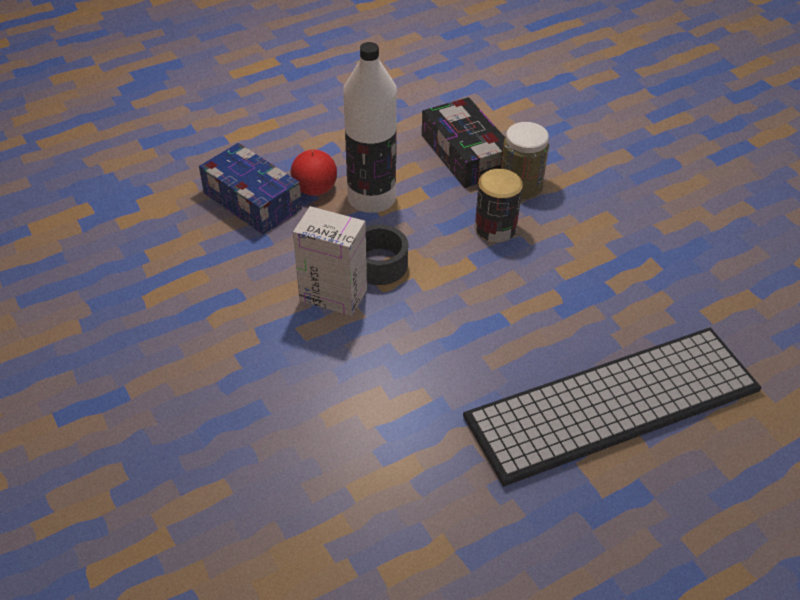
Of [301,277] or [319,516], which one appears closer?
[319,516]

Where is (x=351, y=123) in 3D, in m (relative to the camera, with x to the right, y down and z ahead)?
(-0.080, -0.292, 1.574)

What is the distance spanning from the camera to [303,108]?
6.276 feet

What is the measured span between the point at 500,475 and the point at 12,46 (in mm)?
1457

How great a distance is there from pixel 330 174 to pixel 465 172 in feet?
0.80

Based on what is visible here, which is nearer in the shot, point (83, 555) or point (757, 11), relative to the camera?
point (83, 555)

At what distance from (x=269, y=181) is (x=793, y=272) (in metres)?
0.91

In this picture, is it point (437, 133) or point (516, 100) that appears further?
point (516, 100)

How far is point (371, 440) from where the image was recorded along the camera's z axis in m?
1.37

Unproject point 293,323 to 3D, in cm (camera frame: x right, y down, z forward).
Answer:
(-17.0, 3.8, 152.2)

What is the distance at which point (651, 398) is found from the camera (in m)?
1.41

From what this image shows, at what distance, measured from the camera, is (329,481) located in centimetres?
132.4

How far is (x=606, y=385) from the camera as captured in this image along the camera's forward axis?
56.08 inches

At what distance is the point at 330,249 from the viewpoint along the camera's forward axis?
1438mm

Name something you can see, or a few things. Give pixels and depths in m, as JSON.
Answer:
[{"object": "box", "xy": [463, 139], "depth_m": 1.750}]

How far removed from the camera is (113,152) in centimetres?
181.2

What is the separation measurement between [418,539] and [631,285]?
1.944 ft

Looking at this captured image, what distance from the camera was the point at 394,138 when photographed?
5.299ft
